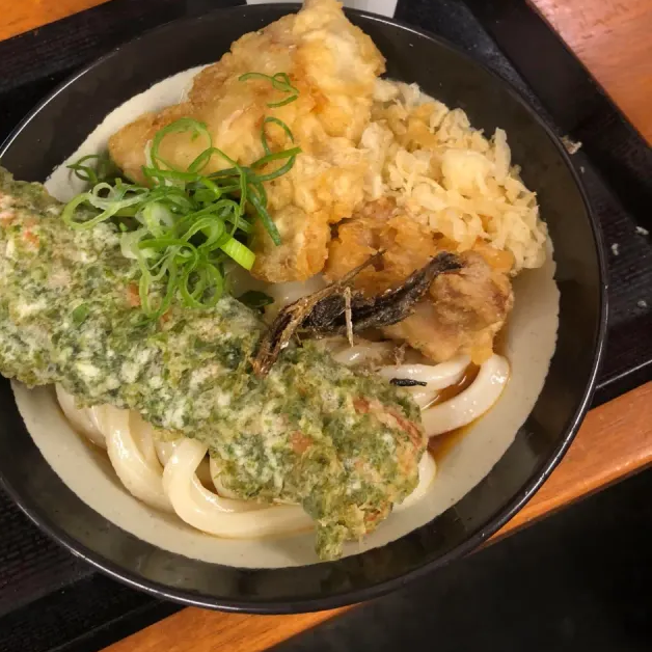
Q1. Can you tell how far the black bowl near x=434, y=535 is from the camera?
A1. approximately 333 mm

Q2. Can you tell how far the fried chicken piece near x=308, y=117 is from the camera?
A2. approximately 385 mm

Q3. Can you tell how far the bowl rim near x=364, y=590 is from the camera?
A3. approximately 321 mm

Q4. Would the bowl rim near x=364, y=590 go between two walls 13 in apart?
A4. yes

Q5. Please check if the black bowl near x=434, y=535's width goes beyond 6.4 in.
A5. yes

